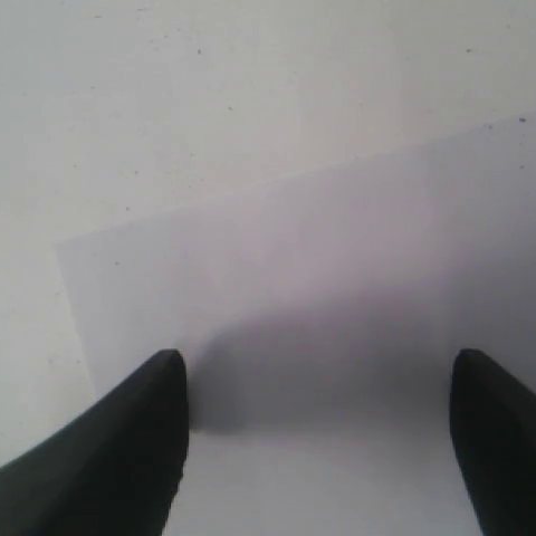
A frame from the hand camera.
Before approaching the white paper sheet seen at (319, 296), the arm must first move 0.0 in right and 0.6 in up.
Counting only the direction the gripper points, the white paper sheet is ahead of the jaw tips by 0.6 in.
